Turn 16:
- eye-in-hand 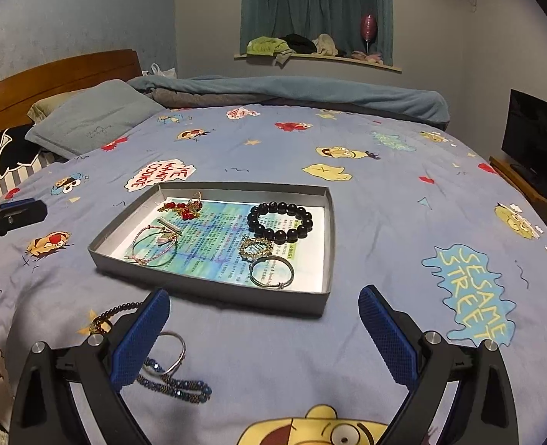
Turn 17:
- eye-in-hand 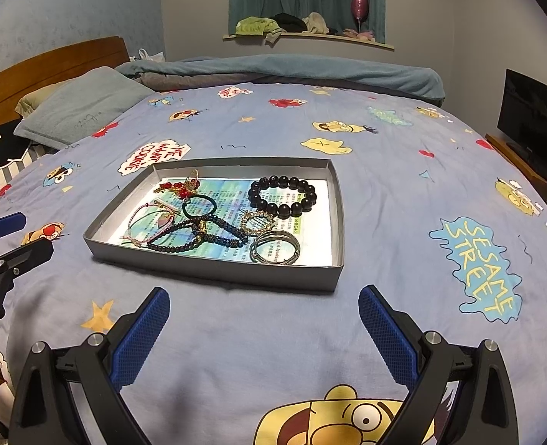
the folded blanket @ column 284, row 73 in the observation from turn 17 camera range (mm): 989
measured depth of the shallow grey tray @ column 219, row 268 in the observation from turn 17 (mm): 199
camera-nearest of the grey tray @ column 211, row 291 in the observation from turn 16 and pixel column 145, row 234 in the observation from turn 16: grey tray @ column 211, row 291 in the observation from turn 16
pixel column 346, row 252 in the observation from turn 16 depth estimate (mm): 273
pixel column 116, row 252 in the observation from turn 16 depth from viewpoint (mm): 280
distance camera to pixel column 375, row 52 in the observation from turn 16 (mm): 1825
